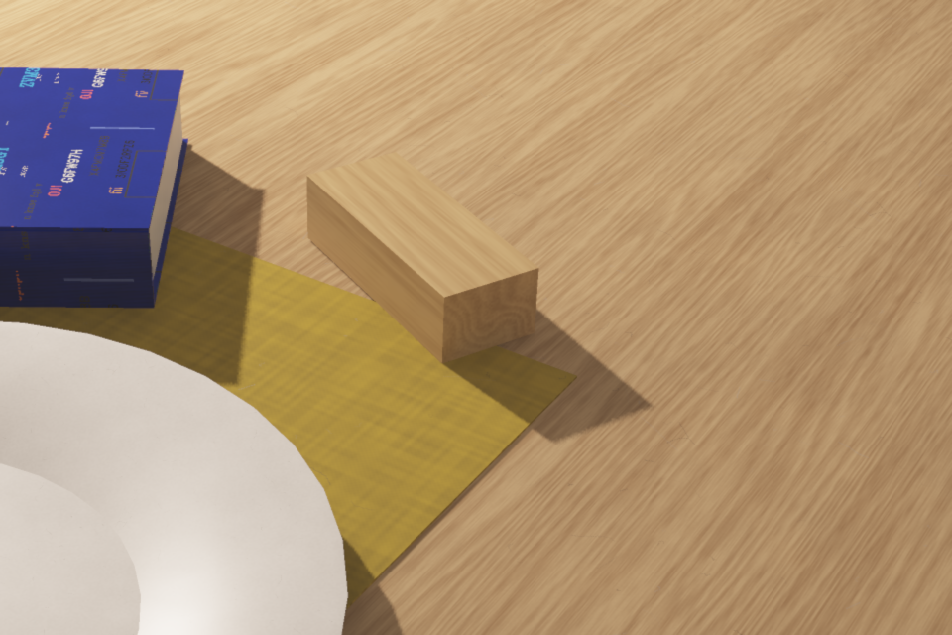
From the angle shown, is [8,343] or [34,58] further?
[34,58]

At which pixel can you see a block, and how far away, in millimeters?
(422, 256), 548 millimeters

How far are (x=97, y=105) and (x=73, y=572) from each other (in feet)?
0.727

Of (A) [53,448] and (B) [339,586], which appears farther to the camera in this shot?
(A) [53,448]

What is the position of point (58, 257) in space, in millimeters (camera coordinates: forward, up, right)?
(550, 19, -132)

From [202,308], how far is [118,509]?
0.360 feet

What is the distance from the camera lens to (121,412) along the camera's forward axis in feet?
1.623

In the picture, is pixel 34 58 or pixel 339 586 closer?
pixel 339 586

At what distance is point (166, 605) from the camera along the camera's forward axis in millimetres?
437

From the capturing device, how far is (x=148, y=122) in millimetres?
608

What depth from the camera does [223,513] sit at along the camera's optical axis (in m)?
0.460

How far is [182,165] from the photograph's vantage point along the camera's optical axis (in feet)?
2.105

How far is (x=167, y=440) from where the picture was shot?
0.485 metres

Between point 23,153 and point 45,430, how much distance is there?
131 millimetres

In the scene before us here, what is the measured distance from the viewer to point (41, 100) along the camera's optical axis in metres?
0.618

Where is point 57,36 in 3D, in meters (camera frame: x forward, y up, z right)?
(0.736, 0.119, -0.178)

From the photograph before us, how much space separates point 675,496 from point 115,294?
19.4cm

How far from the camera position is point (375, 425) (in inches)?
20.23
